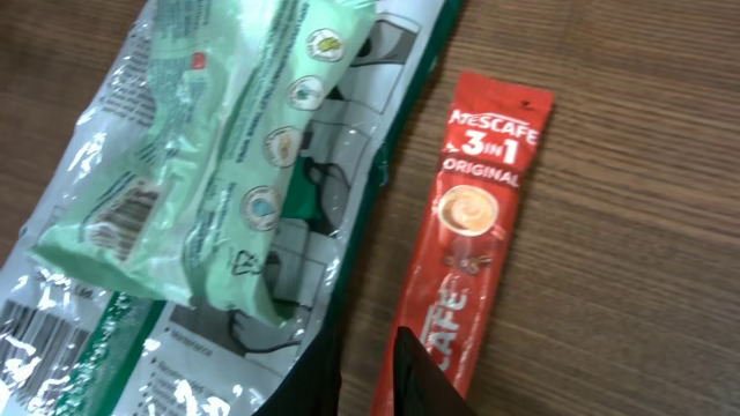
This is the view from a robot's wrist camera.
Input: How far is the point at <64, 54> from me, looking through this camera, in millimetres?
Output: 191
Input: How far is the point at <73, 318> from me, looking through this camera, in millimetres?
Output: 135
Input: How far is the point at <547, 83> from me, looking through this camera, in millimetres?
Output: 137
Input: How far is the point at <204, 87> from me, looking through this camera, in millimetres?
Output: 116
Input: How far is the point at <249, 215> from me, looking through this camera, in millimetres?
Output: 106
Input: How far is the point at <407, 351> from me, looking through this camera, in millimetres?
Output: 77
